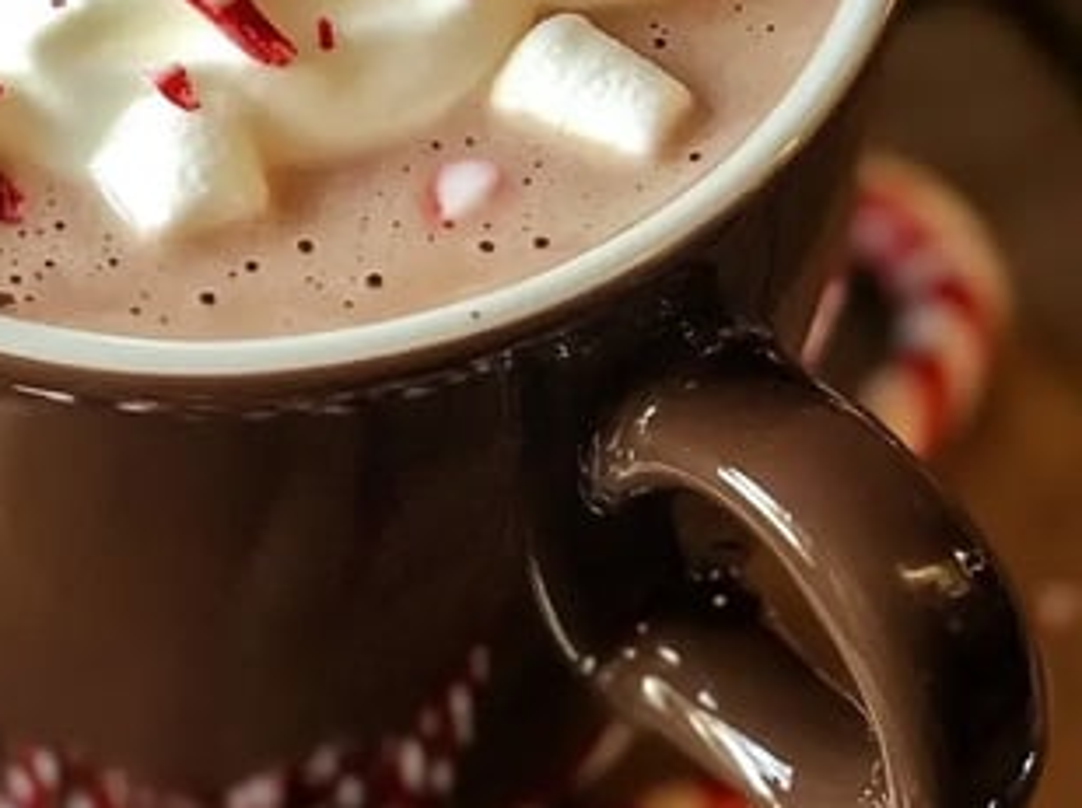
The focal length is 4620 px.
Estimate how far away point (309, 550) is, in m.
0.295
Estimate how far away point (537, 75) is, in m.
0.296
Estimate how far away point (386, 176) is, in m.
0.295
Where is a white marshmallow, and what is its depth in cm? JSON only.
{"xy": [590, 89], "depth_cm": 29.5}
